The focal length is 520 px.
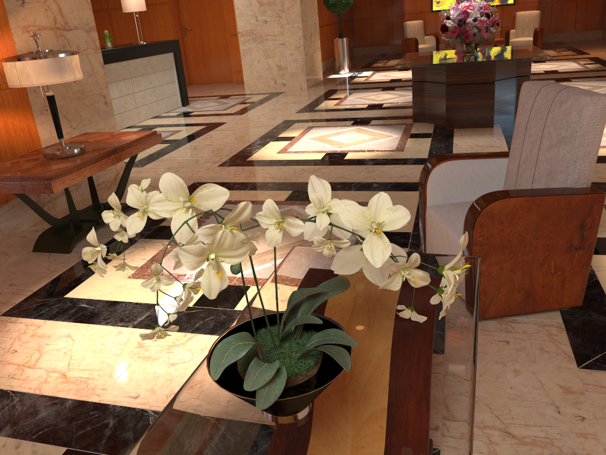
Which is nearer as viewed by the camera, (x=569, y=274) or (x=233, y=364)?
(x=233, y=364)

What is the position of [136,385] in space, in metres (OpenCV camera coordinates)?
(-0.68, 0.74, 2.15)

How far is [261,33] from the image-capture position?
10108mm

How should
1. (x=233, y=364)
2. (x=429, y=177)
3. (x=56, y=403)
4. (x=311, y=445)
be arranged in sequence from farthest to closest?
(x=429, y=177) > (x=56, y=403) > (x=233, y=364) > (x=311, y=445)

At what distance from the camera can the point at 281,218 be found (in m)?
0.97

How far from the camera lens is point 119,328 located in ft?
8.47

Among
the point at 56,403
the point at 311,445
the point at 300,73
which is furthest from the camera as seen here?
the point at 300,73

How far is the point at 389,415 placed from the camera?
120 centimetres

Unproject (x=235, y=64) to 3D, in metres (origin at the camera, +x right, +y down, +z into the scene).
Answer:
(-1.53, -3.21, 11.84)

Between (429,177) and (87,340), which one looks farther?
(429,177)

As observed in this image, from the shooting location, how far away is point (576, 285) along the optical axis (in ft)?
7.54

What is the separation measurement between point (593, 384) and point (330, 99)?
7298mm

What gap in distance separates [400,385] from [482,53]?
5739 mm

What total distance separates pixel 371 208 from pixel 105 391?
5.52ft

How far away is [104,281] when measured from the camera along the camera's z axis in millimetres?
3091

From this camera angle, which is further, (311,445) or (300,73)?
(300,73)

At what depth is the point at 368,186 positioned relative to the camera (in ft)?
14.1

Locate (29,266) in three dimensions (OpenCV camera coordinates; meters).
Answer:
(-1.76, 0.39, 3.38)

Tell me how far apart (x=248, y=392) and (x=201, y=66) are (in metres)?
12.1

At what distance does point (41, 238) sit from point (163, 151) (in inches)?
106

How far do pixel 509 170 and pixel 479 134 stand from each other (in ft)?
10.3

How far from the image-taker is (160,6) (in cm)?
1185

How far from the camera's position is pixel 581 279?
2.29 m
